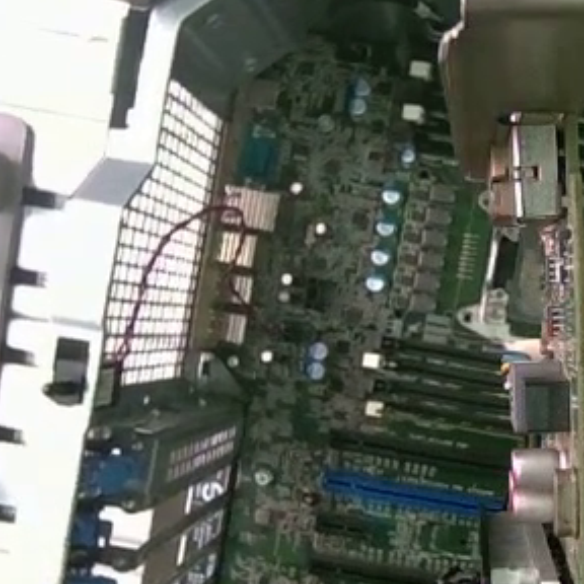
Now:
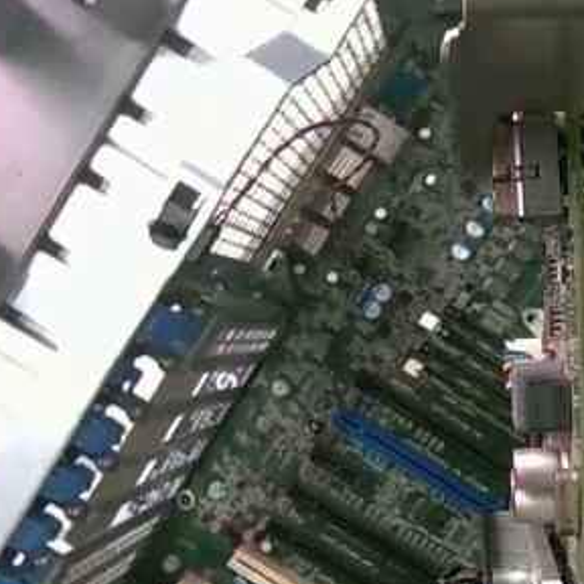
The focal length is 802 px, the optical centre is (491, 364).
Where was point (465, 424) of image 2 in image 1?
[447, 441]
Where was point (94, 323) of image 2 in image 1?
[35, 500]
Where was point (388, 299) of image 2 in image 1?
[326, 354]
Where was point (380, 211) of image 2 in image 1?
[286, 277]
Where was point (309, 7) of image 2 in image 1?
[115, 124]
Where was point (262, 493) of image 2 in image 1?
[287, 581]
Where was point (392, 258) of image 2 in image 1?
[316, 315]
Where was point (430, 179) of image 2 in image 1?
[320, 228]
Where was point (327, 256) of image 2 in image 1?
[255, 338]
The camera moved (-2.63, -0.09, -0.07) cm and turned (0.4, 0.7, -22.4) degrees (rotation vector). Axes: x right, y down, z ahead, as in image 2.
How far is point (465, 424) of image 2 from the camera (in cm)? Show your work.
Same point in image 1: (447, 441)
Lens distortion: small
Corrected for the turn = (447, 441) rotated by (-0.4, -0.7, 22.4) degrees = (410, 422)
Shift in x = 410 - 465 = -55 px
Pixels from centre = 410 - 491 = -81 px
Depth = (focal length · move right - pixels from centre · move ahead) / shift = (802 · (-2.63) - (-81) · (-0.07)) / (-55) = (-2109.26 - 5.67) / (-55) = -2114.93 / (-55) = 38.5 cm
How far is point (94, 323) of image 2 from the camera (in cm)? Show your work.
Same point in image 1: (35, 500)
Lens distortion: small
Corrected for the turn = (35, 500) rotated by (-0.4, -0.7, 22.4) degrees = (3, 319)
Shift in x = 3 - 94 = -91 px
Pixels from centre = 3 - 491 = -488 px
Depth = (focal length · move right - pixels from centre · move ahead) / shift = (802 · (-2.63) - (-488) · (-0.07)) / (-91) = (-2109.26 - 34.16) / (-91) = -2143.42 / (-91) = 23.6 cm
